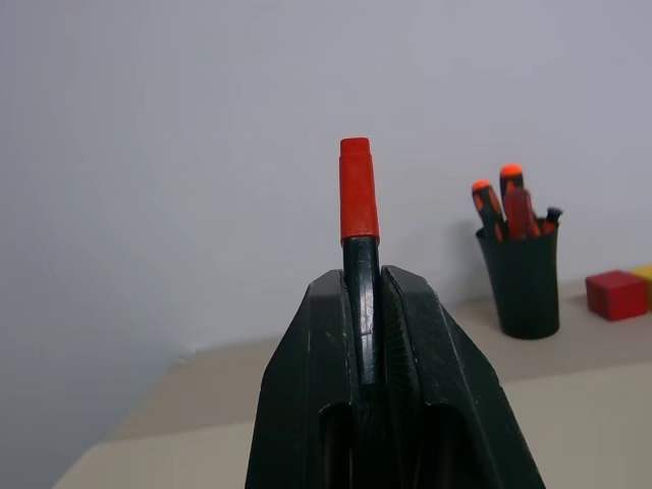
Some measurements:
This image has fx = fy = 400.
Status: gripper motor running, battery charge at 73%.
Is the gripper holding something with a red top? Yes, it is.
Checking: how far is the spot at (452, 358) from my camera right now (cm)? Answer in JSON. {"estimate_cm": 6.5}
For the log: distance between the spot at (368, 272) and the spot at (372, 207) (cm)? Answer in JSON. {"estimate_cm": 2.0}
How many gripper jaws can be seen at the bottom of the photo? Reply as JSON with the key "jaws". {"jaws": 2}
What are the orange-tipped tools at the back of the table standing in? A black cup
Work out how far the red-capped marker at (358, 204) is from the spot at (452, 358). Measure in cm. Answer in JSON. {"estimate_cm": 5.2}
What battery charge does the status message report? The battery charge is 73%.
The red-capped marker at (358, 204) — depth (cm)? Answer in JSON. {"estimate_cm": 10.6}
